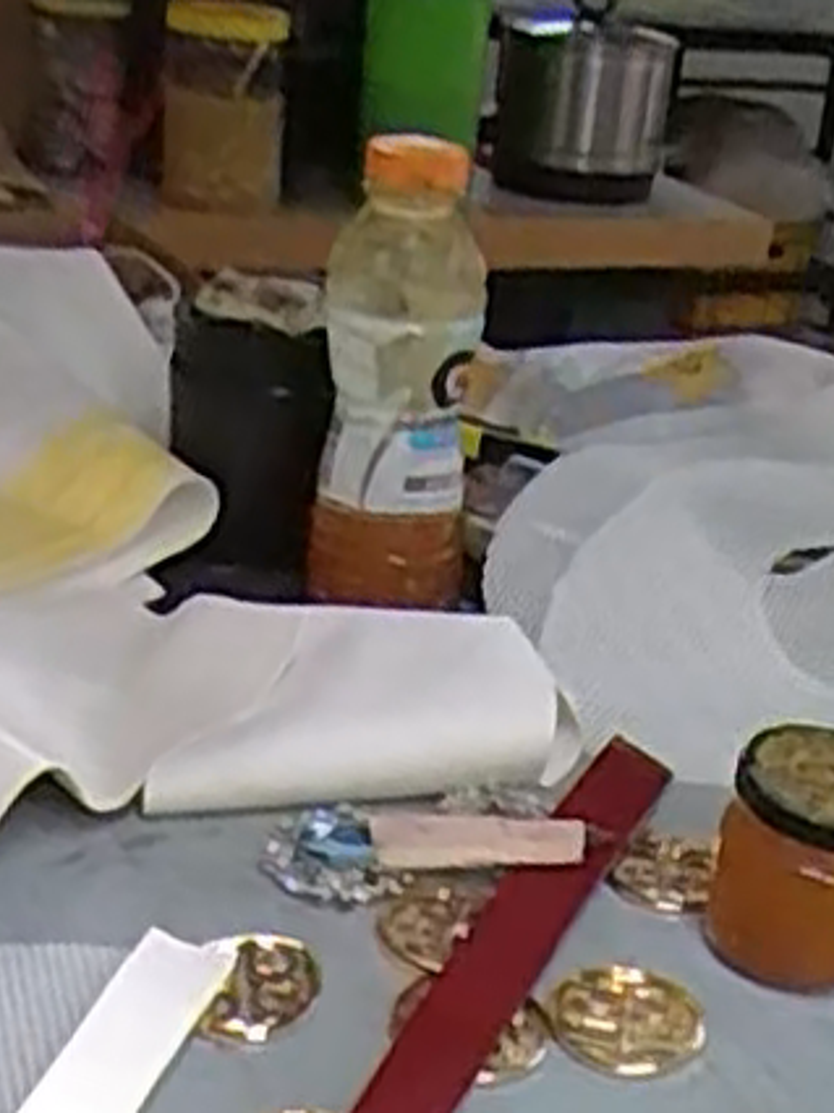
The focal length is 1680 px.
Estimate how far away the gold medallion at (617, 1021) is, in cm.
51.6
